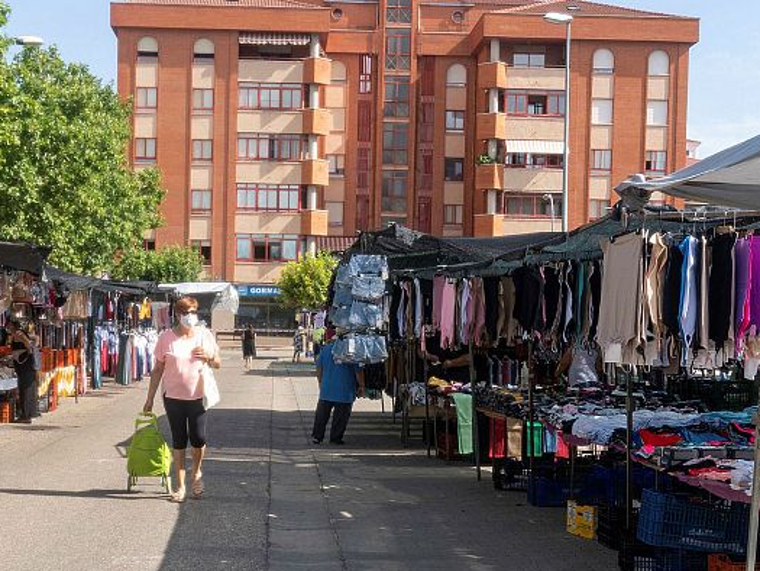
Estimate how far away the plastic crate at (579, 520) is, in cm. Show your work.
Opposite edges: (581, 504), (581, 539)
Actual span ≈ 30.1 cm
Span in pixels = 539 - 504 = 35 px
Focal length ≈ 1240 px
Depth = focal length * actual span / span in pixels = 1240 * 30.1 / 35 = 1066.4 cm
